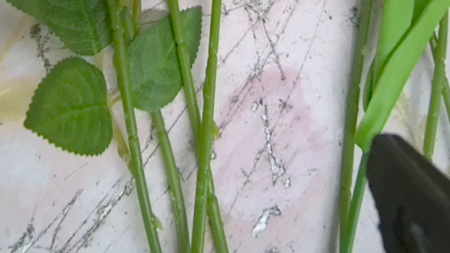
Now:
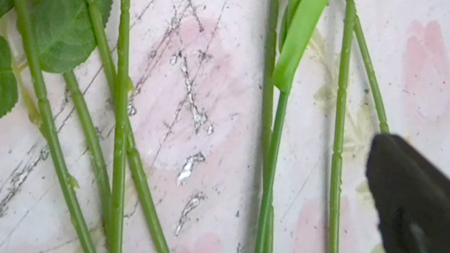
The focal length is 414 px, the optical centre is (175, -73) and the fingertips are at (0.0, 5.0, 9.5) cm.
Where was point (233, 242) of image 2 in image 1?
out of view
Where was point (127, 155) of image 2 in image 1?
[207, 200]
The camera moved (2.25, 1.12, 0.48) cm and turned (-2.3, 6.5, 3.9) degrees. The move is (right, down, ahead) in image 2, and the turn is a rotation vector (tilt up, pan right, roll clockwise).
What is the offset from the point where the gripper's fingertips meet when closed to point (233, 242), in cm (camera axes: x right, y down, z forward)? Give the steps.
Same point in image 1: out of view, so can't triangulate
Depth ≈ 21.5 cm
Right of the camera ≈ 3.0 cm
Down from the camera ≈ 15.4 cm
Offset = (right, down, depth) - fingertips = (3.0, 15.4, 21.5) - (0.0, 5.0, 9.5) = (3.0, 10.4, 12.0) cm
Between the fingers? no
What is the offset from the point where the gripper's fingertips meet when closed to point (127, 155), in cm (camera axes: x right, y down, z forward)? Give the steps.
Same point in image 1: (207, 200)
Lens distortion: small
Without the rotation = (207, 200) rotated by (2.3, -6.5, -3.9) degrees = (177, 174)
Disparity in x = 177 - 127 = 50 px
Pixels from centre = 177 - 175 = 2 px
Depth = (focal length × move right - pixels from centre × move ahead) / disparity = (414 × 2.25 - 2 × 0.48) / 50 = (931.5 - 0.96) / 50 = 930.54 / 50 = 18.6 cm
Right of the camera ≈ -2.2 cm
Down from the camera ≈ 9.6 cm
Offset = (right, down, depth) - fingertips = (-2.2, 9.6, 18.6) - (0.0, 5.0, 9.5) = (-2.2, 4.6, 9.1) cm
Between the fingers? no
